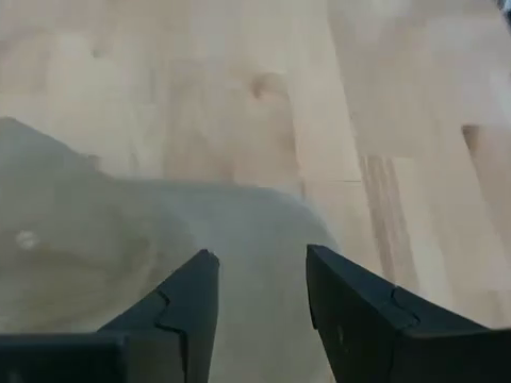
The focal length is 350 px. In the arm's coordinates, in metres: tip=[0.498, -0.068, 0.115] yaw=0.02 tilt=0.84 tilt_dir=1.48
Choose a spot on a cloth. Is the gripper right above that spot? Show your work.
Cloth: at (97, 256)
Going straight down, the gripper lands at: (222, 311)
Error right in the picture ≈ -0.078 m
Error up in the picture ≈ 0.032 m
Picture right, in the arm's axes = (cos(yaw), sin(yaw)) = (cos(0.02), sin(0.02)) = (1.000, 0.020)
Picture up, in the arm's axes = (-sin(yaw), cos(yaw)) = (-0.020, 1.000)
Move = error right × picture right + error up × picture up = -0.078 × (1.000, 0.020) + 0.032 × (-0.020, 1.000) = (-0.079, 0.030) m
New position = tip + move = (0.498, -0.068) + (-0.079, 0.030) = (0.419, -0.038) m
Distance to move = √((-0.079)² + 0.030²) = 0.085 m
Lined up (within 0.02 m)? 0.085 ≥ 0.02, so no
